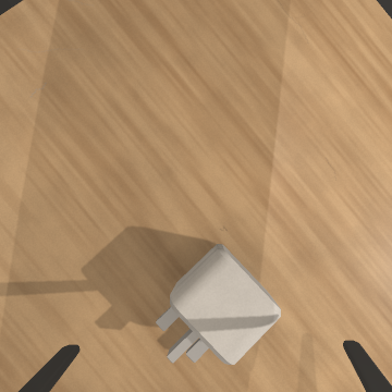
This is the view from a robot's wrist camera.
pre-approach fingertip alignment for the charger @ <219, 309> (cm; count right and up as positive) = +0.2, +0.6
approach-axis distance from the jaw tips to the charger @ <219, 309> (cm) = 1.6
